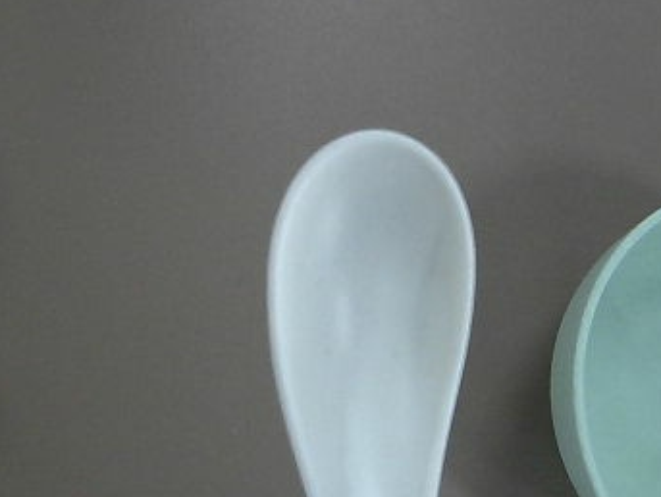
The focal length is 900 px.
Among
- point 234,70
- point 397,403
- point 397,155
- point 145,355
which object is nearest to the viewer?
point 397,403

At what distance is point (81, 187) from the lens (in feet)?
0.98

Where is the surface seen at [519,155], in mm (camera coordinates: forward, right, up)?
(335, 71, 35)

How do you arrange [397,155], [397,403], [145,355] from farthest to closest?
[145,355], [397,155], [397,403]

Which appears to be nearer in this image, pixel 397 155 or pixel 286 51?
pixel 397 155

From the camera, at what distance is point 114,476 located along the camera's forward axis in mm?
288

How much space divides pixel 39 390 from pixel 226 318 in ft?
0.21

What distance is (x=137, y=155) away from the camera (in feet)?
1.00

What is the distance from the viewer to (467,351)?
12.51 inches

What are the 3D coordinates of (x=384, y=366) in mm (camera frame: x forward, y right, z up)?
(163, 10, -21)

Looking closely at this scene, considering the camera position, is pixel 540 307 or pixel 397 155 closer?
pixel 397 155

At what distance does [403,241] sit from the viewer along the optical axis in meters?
0.17

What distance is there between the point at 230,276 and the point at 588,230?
135mm

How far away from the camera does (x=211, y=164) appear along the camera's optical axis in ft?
1.01

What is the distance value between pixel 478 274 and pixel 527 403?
4.8 centimetres

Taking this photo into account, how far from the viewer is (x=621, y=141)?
1.131ft

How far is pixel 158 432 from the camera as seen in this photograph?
0.29 metres

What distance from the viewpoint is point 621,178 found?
34.2cm

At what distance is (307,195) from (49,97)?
0.16 m

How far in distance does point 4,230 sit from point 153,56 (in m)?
0.08

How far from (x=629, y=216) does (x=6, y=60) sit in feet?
0.76

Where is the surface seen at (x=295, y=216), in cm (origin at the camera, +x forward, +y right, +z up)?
(17.2, -0.7, 0.6)

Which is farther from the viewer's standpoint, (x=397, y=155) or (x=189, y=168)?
(x=189, y=168)
